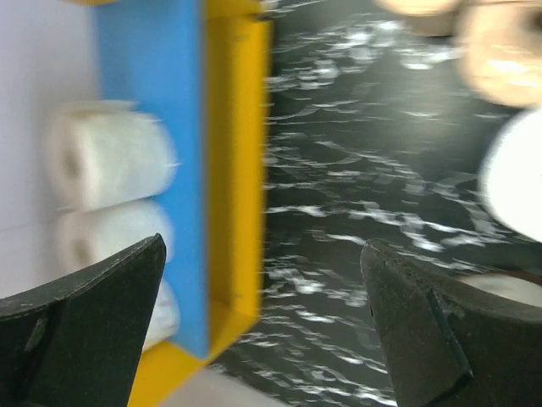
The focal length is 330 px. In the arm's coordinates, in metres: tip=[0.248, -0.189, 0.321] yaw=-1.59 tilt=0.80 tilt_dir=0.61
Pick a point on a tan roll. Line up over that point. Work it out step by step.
Tan roll: pixel (500, 31)
Spot straight below the gripper: (395, 167)
Error right in the image ~ 0.084 m
Error up in the image ~ 0.118 m
Image right, in the arm's axes = (cos(yaw), sin(yaw)) = (cos(-1.59), sin(-1.59)) = (-0.019, -1.000)
Image up, in the arm's axes = (-sin(yaw), cos(yaw)) = (1.000, -0.019)
Move = error right * image right + error up * image up = 0.084 * (-0.019, -1.000) + 0.118 * (1.000, -0.019) = (0.116, -0.086) m
Target = tip + move = (0.248, -0.189) + (0.116, -0.086) = (0.364, -0.275) m
Length of the move = sqrt(0.116**2 + (-0.086)**2) = 0.144 m
Lined up to begin with (within 0.02 m)? 0.144 >= 0.02, so no
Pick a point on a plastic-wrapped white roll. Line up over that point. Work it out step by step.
Plastic-wrapped white roll: pixel (166, 315)
Spot straight below the gripper: (395, 167)
Error right in the image ~ -0.265 m
Error up in the image ~ -0.217 m
Image right, in the arm's axes = (cos(yaw), sin(yaw)) = (cos(-1.59), sin(-1.59)) = (-0.019, -1.000)
Image up, in the arm's axes = (-sin(yaw), cos(yaw)) = (1.000, -0.019)
Move = error right * image right + error up * image up = -0.265 * (-0.019, -1.000) + (-0.217) * (1.000, -0.019) = (-0.212, 0.269) m
Target = tip + move = (0.248, -0.189) + (-0.212, 0.269) = (0.036, 0.080) m
Length of the move = sqrt((-0.212)**2 + 0.269**2) = 0.342 m
Lined up to begin with (within 0.02 m)? 0.342 >= 0.02, so no
